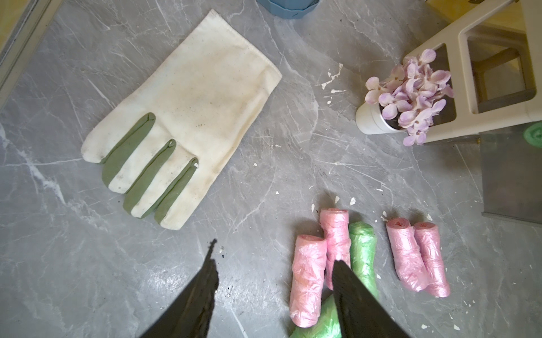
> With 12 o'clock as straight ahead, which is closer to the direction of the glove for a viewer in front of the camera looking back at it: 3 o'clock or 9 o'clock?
3 o'clock
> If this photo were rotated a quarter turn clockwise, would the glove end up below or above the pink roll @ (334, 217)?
above
